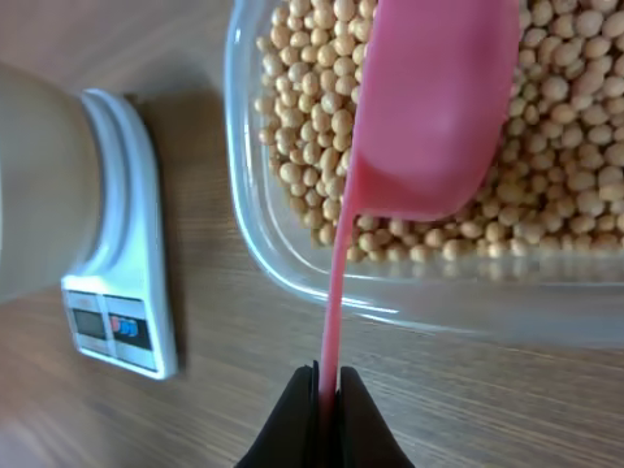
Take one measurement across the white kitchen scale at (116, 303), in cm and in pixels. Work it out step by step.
Physical size ≈ 21.3 cm
Edge pixels: (96, 90), (123, 367)
Size in the image = √((123 - 96)² + (367 - 90)²) = 278 px
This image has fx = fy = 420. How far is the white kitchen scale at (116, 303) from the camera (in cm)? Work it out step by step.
Depth = focal length × physical size / size in the image = 420 × 21.3 / 278 = 32.2 cm
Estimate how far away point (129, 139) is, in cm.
28.9
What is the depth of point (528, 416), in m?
0.159
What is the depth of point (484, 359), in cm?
16.9
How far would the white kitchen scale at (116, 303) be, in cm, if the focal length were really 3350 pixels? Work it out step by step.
Depth = focal length × physical size / size in the image = 3350 × 21.3 / 278 = 256.7 cm
